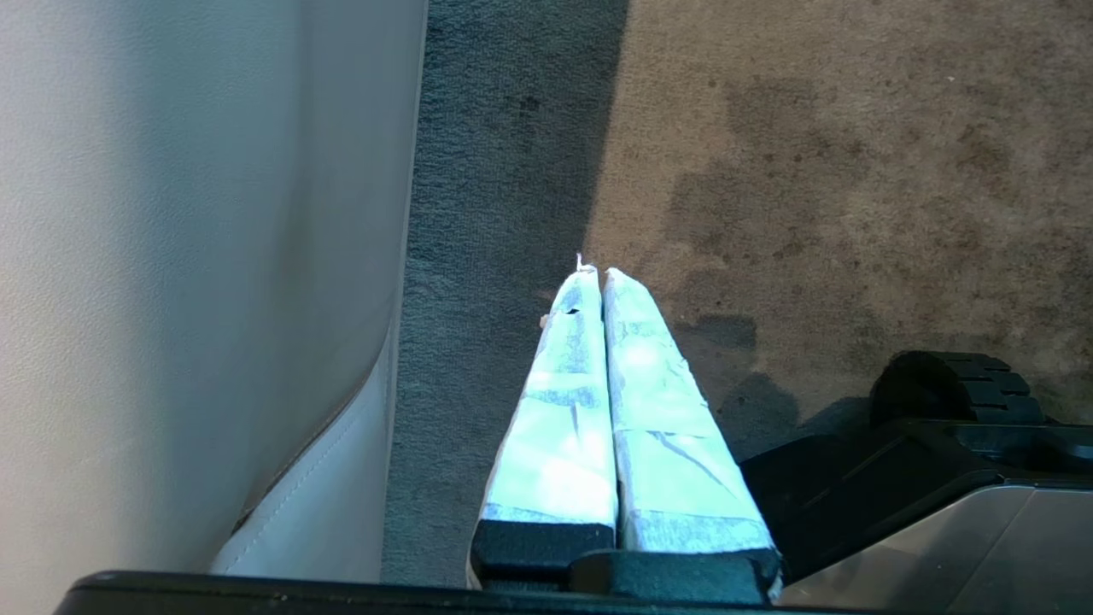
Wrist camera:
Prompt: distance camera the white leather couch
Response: about 12.3 centimeters

